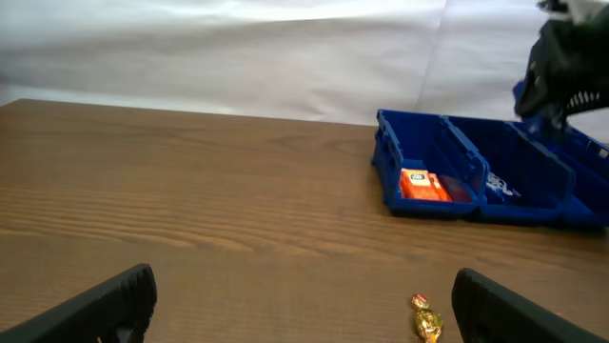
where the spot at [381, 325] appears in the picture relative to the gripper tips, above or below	below
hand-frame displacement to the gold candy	10 centimeters right, 15 centimeters down, 11 centimeters forward
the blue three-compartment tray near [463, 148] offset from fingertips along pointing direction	30 centimeters
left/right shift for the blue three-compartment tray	19 centimeters right
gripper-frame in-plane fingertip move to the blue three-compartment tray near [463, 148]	19 centimeters right, 7 centimeters down
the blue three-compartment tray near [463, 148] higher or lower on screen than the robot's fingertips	higher
